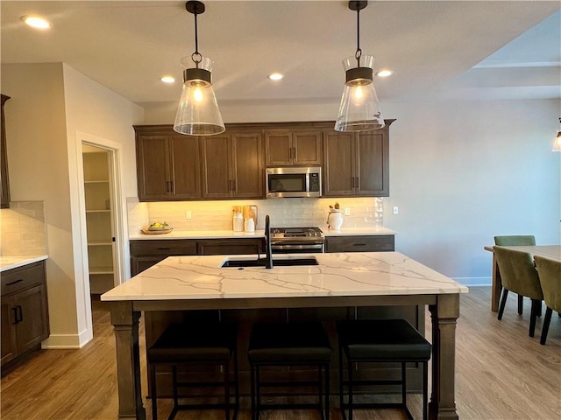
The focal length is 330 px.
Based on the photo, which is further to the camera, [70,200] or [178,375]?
[70,200]

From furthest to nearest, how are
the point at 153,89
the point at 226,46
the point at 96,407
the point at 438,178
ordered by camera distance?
the point at 438,178 > the point at 153,89 > the point at 226,46 > the point at 96,407

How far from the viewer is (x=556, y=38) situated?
3.44 m

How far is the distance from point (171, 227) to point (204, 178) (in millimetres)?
901

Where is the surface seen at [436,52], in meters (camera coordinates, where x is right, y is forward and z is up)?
(1.35, 2.87, 1.36)

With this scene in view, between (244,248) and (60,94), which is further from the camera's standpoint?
(244,248)

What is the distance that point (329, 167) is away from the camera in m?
4.36

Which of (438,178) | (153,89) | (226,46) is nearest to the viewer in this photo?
(226,46)

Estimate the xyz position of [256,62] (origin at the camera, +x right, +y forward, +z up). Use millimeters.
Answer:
(-220, 3041, 1347)

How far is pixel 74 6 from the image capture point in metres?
2.06

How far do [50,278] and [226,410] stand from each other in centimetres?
219

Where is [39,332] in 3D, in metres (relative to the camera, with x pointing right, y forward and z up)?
(-2.13, 2.94, -1.08)

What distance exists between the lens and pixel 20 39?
251cm

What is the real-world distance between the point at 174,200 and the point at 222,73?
1882 millimetres

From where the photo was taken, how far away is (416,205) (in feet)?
15.5

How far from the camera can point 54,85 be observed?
9.80ft

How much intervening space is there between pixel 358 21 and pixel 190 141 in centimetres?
285

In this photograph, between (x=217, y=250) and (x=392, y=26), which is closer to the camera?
(x=392, y=26)

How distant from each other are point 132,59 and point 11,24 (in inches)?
32.5

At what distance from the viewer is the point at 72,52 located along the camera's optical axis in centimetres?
275

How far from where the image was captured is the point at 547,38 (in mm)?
3443

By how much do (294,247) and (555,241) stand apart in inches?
149

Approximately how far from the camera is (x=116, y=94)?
3883 millimetres
